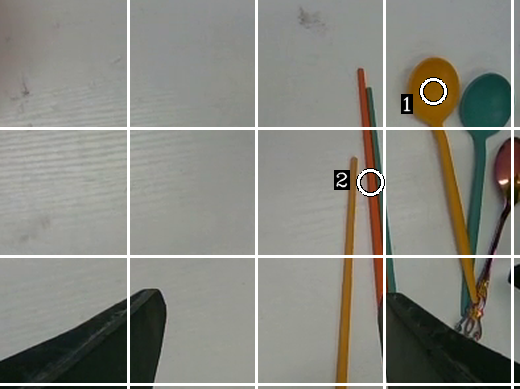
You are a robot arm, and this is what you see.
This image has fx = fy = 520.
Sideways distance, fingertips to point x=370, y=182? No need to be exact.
It's 6cm to the right.
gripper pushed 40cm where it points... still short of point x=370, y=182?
No
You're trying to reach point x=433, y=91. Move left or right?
Point x=433, y=91? right.
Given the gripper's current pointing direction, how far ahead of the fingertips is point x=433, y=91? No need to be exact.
23cm.
